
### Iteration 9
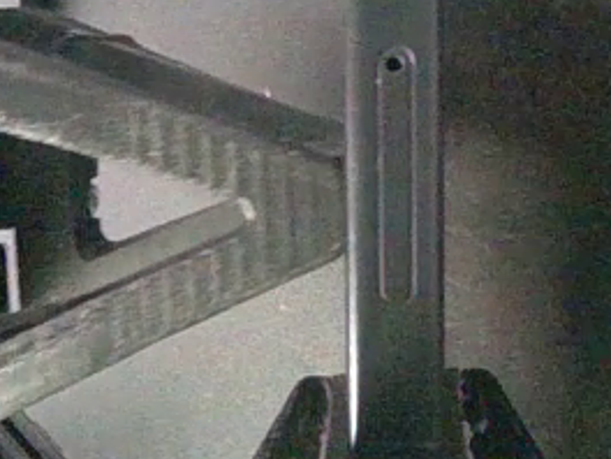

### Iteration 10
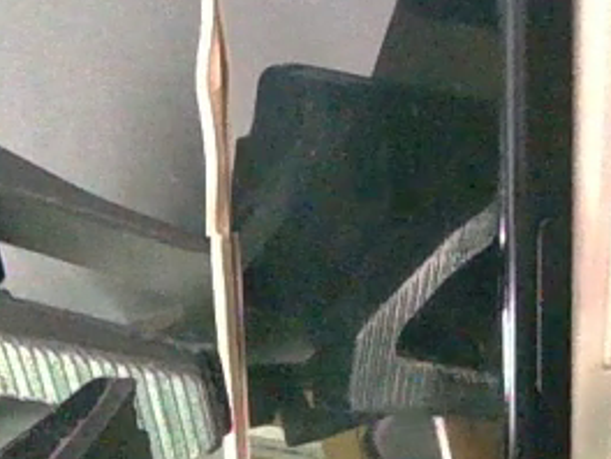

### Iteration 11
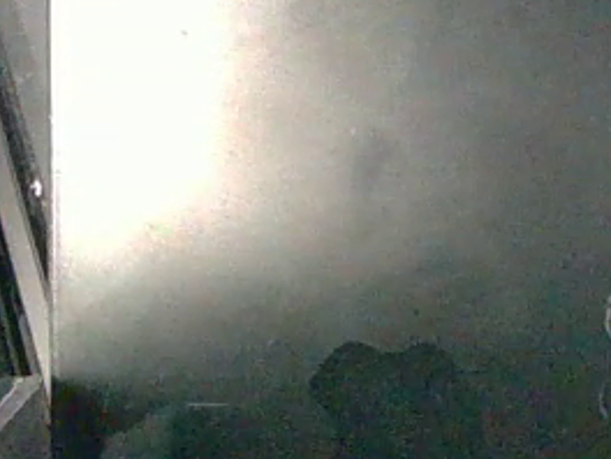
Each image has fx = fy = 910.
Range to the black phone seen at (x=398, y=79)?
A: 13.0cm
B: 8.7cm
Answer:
B: 8.7cm
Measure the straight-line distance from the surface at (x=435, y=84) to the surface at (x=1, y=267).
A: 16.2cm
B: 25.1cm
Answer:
B: 25.1cm
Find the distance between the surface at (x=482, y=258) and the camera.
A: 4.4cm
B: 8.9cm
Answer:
B: 8.9cm
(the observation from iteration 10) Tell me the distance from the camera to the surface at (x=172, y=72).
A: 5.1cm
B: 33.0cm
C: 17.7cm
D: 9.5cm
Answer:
C: 17.7cm
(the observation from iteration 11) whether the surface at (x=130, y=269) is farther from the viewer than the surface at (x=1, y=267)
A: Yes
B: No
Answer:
B: No
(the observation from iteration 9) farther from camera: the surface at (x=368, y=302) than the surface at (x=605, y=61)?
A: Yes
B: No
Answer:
B: No
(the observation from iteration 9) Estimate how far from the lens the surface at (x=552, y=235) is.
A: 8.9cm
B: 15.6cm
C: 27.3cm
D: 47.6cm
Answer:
B: 15.6cm
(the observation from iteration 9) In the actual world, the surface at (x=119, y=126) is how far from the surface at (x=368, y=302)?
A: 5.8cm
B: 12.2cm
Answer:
A: 5.8cm
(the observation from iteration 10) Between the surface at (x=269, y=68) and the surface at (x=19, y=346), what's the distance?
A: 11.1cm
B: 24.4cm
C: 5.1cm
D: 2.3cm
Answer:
C: 5.1cm
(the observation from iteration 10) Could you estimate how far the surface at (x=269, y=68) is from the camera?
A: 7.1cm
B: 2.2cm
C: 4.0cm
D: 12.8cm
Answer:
D: 12.8cm
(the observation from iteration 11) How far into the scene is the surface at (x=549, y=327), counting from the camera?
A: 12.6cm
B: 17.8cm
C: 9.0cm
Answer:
C: 9.0cm
